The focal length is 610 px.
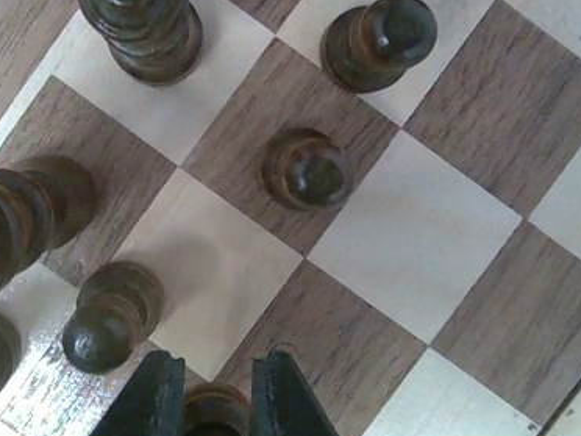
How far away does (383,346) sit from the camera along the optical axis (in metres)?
0.124

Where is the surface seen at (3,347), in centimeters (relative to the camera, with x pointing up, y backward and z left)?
(-2.4, -10.9, 5.3)

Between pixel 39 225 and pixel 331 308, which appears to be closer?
pixel 39 225

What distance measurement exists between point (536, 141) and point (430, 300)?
0.120 ft

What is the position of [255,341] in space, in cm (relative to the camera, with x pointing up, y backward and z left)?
(-2.4, -12.1, 0.7)

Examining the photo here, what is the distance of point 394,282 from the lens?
0.123m

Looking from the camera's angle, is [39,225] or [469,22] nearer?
[39,225]

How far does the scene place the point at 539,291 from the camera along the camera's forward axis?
0.126m

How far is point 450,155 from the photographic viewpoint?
4.75 inches

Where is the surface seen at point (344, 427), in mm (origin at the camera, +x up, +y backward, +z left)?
(-41, -125, -10)

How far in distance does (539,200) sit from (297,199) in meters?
0.055

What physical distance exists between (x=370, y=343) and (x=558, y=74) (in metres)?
0.063

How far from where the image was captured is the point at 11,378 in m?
0.117

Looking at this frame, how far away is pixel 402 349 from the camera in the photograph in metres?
0.124

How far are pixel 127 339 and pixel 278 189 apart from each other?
0.035 metres

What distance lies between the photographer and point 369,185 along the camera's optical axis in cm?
12.0

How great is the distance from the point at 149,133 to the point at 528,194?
0.074 meters

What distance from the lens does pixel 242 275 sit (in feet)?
0.390

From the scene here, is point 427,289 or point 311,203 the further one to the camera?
point 427,289

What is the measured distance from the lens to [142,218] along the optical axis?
0.115 metres
